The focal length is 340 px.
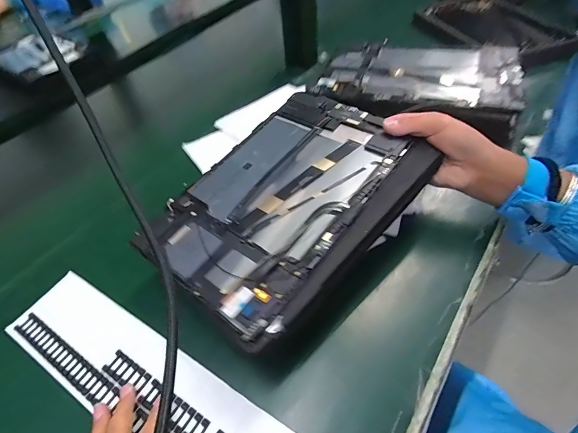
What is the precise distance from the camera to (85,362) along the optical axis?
290mm

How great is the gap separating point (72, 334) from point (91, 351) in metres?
0.029

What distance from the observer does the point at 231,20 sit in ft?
2.335

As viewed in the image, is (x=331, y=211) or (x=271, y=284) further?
(x=331, y=211)

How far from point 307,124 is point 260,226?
131 millimetres

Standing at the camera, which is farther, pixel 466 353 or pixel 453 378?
pixel 466 353

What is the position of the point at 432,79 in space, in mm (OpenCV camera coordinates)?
(181, -173, 433)

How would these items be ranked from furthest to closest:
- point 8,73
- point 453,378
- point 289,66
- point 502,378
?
point 502,378
point 8,73
point 289,66
point 453,378

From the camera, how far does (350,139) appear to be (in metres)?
0.332

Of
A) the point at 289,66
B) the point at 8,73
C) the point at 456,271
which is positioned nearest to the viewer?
the point at 456,271

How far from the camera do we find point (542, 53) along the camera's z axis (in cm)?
53.7

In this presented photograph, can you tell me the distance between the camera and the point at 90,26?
86.7 centimetres

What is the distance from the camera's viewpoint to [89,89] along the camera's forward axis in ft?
3.750

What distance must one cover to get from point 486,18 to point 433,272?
543mm

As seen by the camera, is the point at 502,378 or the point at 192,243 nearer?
the point at 192,243

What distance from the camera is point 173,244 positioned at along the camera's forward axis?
28.8cm

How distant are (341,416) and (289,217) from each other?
0.501ft

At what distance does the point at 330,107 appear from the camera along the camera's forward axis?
1.181ft

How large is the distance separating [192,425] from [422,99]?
1.300 feet

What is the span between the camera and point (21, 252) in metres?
0.740

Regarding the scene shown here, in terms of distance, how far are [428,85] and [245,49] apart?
445 millimetres

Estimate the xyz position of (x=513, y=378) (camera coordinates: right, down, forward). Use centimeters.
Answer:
(47.4, 34.1, 72.3)

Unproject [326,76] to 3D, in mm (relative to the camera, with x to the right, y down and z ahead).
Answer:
(50, -186, 457)
